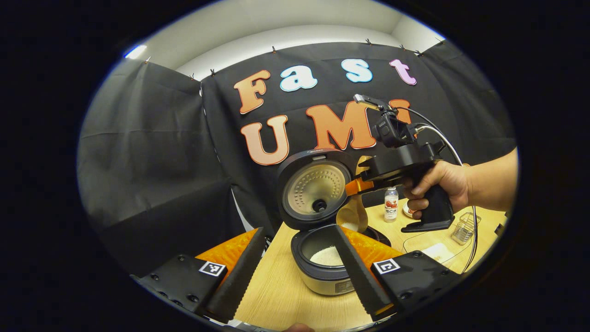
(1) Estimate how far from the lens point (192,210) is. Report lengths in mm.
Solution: 625 millimetres.
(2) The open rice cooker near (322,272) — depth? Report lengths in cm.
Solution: Somewhere near 22.8 centimetres.
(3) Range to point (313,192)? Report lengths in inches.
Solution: Approximately 15.8 inches.
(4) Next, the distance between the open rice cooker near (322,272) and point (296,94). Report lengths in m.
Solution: Approximately 0.915 metres.
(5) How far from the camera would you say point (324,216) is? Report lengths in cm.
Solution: I'd say 43.5 centimetres.
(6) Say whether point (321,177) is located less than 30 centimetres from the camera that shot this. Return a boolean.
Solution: False
